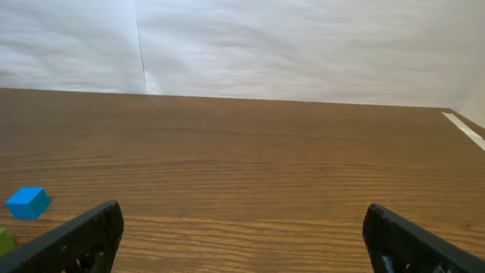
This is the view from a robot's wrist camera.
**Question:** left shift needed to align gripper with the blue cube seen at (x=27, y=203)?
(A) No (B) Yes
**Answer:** (B) Yes

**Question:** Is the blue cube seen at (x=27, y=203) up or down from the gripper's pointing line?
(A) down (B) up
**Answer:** (A) down

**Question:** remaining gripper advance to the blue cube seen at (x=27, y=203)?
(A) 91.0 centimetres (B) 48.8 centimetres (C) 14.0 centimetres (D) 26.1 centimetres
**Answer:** (C) 14.0 centimetres

